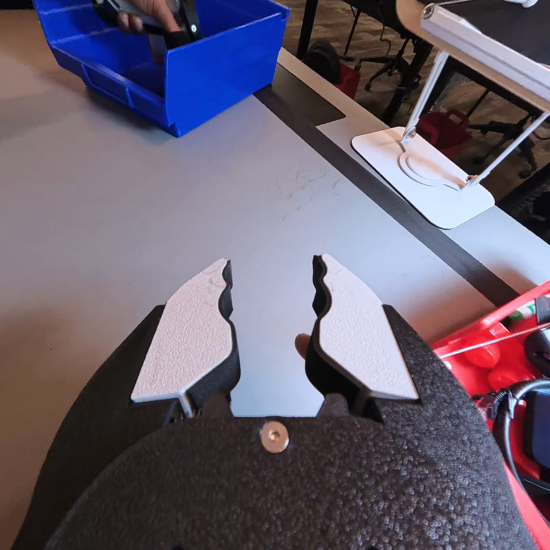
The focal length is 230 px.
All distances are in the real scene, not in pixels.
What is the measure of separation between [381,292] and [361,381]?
0.744 ft

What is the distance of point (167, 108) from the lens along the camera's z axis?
29.0 centimetres

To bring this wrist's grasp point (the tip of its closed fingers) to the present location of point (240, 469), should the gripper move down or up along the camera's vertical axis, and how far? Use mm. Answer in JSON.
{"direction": "down", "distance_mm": 46}

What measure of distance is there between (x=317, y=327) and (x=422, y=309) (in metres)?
0.242

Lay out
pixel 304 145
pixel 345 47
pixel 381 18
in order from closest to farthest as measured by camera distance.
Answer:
pixel 304 145 → pixel 381 18 → pixel 345 47

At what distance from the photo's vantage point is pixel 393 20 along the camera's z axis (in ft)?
4.014

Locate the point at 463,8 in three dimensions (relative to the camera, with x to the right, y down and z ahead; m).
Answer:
(0.206, -0.292, 0.253)

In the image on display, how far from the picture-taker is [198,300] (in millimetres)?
94

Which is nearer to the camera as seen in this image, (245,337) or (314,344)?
(314,344)

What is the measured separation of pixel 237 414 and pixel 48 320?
0.592 feet

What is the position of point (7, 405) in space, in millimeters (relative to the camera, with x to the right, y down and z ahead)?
(-194, 95, 167)

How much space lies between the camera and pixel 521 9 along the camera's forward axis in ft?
0.749

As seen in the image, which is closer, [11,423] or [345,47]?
[11,423]

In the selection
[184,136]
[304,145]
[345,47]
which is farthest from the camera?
[345,47]

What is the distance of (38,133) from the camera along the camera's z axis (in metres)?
0.298

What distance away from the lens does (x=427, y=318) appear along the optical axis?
0.854 ft

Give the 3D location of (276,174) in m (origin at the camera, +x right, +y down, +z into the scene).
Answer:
(0.003, -0.147, 0.336)

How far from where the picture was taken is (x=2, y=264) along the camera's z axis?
0.214 meters

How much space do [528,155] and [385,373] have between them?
2904mm

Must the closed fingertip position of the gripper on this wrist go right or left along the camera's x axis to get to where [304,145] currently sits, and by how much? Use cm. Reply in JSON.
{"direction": "right", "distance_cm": 4.9}

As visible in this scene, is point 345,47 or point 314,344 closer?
point 314,344

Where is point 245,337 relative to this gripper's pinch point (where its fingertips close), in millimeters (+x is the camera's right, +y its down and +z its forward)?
(-27, 68, 75)

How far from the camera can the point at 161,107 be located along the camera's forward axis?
292 millimetres

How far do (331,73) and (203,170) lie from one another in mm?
1755

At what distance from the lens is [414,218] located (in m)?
0.338

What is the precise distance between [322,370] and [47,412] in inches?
8.60

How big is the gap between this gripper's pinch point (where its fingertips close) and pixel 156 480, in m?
0.113
